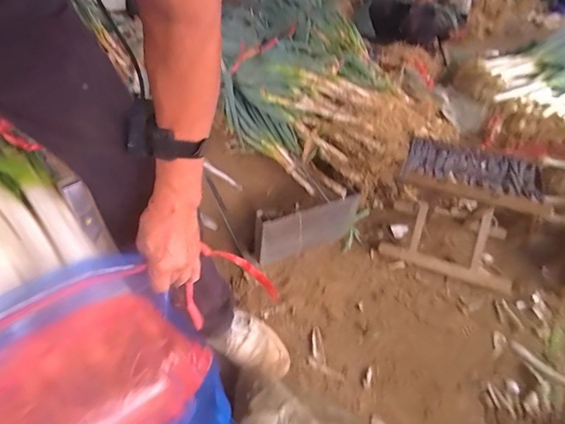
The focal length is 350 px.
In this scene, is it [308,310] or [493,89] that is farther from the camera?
[493,89]

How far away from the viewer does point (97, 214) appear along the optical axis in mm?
536

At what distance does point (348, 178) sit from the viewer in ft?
3.69

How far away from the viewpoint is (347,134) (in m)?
1.17

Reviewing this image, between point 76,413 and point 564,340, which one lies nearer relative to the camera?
point 76,413

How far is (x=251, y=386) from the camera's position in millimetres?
615

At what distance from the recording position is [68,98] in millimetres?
414

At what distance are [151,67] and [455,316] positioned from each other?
804 millimetres

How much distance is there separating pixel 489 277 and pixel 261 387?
0.63 metres

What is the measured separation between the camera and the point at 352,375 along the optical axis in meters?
0.69

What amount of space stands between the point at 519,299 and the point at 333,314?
0.43 meters

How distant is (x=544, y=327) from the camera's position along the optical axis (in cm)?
75.9

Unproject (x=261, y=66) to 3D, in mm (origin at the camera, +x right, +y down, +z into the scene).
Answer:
(-81, -562, 1347)

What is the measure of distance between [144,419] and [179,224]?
215 millimetres

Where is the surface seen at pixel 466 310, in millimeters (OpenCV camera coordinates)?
(427, 228, 816)

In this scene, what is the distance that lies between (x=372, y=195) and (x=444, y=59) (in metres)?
1.43

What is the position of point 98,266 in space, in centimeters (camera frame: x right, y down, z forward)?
(-21.3, 6.3, 40.1)

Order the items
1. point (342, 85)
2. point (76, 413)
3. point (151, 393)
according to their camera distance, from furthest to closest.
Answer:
point (342, 85) > point (151, 393) > point (76, 413)

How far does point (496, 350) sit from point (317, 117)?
2.814ft

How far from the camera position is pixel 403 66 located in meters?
1.64

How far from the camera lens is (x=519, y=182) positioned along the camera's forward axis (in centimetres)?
78.2

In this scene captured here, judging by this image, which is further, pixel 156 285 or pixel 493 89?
pixel 493 89

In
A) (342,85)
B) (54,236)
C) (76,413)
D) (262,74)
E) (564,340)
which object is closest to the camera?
(76,413)
